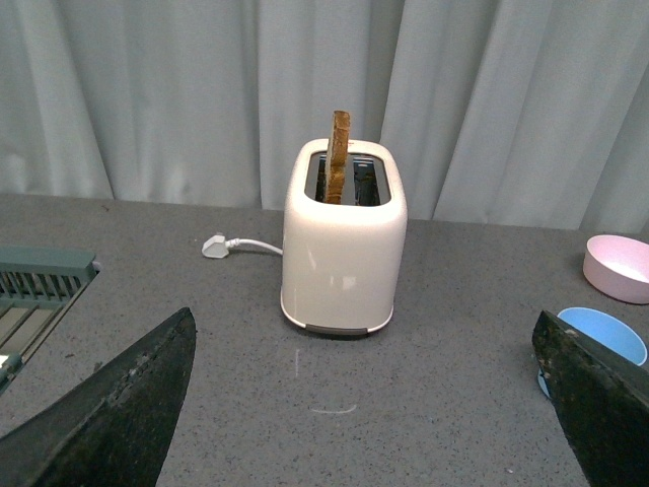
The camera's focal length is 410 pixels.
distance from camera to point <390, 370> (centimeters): 44
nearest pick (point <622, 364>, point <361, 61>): point <622, 364>
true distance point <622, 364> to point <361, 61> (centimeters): 58
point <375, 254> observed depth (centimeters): 41
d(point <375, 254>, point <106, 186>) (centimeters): 56
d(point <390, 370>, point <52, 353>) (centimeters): 37
